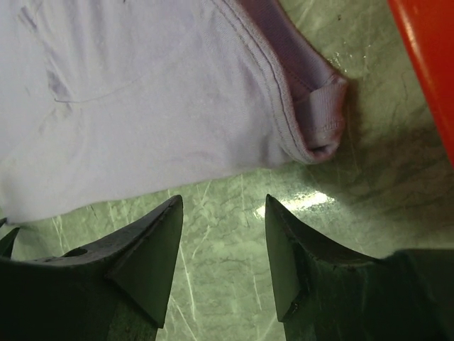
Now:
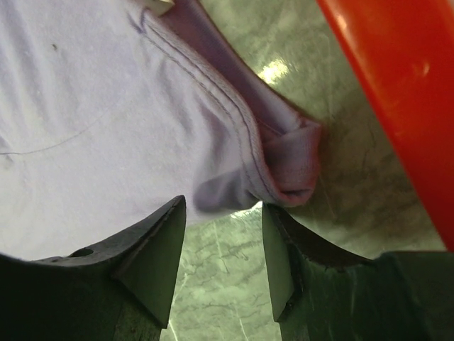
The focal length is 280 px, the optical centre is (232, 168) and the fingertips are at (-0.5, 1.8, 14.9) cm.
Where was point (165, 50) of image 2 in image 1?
[216, 2]
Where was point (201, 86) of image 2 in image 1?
[240, 39]
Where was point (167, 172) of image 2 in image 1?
[203, 122]
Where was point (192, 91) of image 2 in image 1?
[233, 43]
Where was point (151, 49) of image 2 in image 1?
[205, 1]
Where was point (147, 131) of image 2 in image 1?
[193, 80]
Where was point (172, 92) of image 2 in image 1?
[220, 43]
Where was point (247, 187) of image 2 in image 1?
[279, 142]
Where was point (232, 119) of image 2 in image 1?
[264, 76]
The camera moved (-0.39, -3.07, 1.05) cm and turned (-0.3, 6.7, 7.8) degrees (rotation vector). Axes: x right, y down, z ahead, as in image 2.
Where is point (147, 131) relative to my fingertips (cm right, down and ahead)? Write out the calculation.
Same point in image 1: (193, 80)
Lens distortion: small
With the camera's turn undone = (193, 80) rotated by (0.3, -6.7, -7.8) degrees = (147, 85)
Disparity in y = 85 - 131 = -46 px
Pixels from centre = 85 - 168 = -83 px
Depth = (focal length * move down - pixels from centre * move ahead) / disparity = (280 * (-3.07) - (-83) * 1.05) / (-46) = (-859.6 - (-87.15)) / (-46) = -772.45 / (-46) = 16.8 cm
Right of the camera = (x - centre x) * depth / focal length = (147 - 232) * 16.8 / 280 = -5.1 cm
Down from the camera = (y - centre y) * depth / focal length = (131 - 168) * 16.8 / 280 = -2.2 cm
From the fingertips = (right, down, depth) - fingertips = (-5.1, -2.2, 16.8) - (-0.5, 1.8, 14.9) = (-4.6, -4.0, 1.9) cm
If I closed now, would that point be between the fingertips? no
